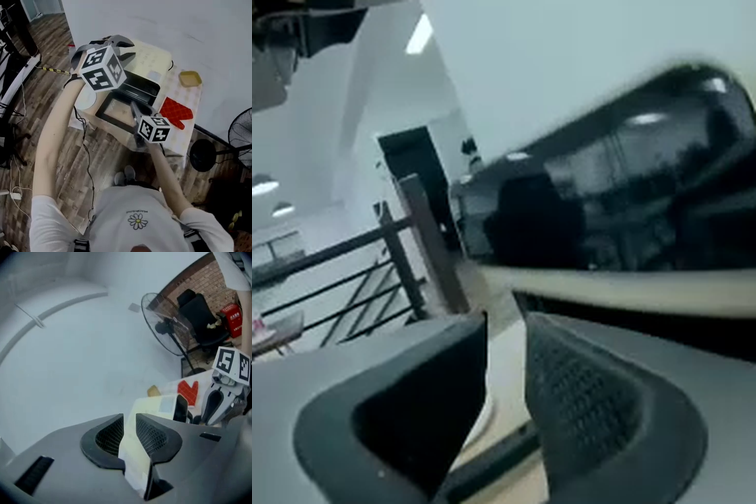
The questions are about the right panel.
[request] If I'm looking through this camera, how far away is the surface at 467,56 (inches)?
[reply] 35.3 in
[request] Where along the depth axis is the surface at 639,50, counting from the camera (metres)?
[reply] 0.490 m
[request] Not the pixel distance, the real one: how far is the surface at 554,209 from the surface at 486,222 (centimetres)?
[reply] 7.9 cm
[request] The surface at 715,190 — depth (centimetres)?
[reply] 10.3 cm
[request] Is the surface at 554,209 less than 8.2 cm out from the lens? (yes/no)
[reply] no
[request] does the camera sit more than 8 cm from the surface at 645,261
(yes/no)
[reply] yes
